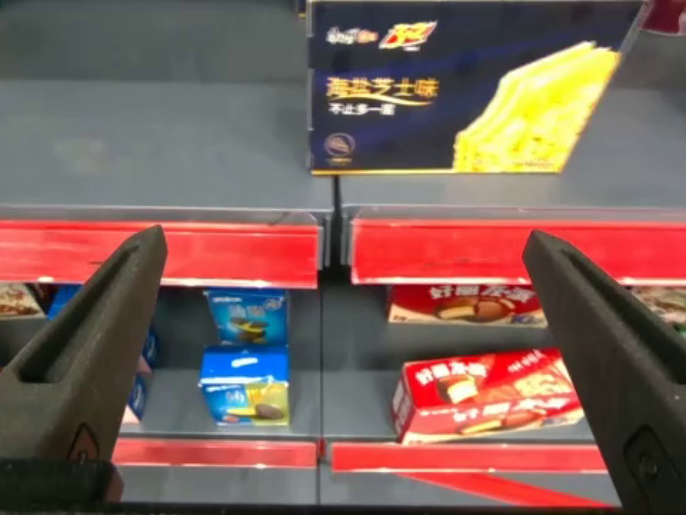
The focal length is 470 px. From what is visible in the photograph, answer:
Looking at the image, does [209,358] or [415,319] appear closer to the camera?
[209,358]

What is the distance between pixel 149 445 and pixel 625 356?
0.602m

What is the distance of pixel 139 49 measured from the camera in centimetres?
38.5

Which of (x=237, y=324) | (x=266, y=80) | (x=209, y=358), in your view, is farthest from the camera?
(x=237, y=324)

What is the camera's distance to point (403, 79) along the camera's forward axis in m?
0.250

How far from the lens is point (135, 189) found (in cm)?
28.2

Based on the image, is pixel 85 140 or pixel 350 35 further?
pixel 85 140

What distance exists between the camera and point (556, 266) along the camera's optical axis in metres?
0.112

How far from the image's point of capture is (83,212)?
269mm

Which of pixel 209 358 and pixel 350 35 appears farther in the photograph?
pixel 209 358

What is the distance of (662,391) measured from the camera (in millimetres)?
79

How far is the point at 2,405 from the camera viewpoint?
6.7cm

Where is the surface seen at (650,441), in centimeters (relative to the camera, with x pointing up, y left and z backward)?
(-3.1, -5.2, -8.1)

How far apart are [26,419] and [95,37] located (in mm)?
431

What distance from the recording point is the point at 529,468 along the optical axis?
615mm

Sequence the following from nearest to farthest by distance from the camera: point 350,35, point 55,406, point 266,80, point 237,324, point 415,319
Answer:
point 55,406, point 350,35, point 266,80, point 237,324, point 415,319

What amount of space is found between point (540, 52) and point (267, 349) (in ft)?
1.321

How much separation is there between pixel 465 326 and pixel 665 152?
0.417 metres

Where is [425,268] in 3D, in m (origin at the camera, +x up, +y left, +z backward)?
(-0.007, -0.050, -0.291)

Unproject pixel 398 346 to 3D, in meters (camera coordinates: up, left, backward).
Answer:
(-0.129, -0.078, -0.677)

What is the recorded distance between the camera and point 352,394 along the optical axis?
2.064 ft

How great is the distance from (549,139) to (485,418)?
0.375 metres

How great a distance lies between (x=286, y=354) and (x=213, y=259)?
27.0 centimetres
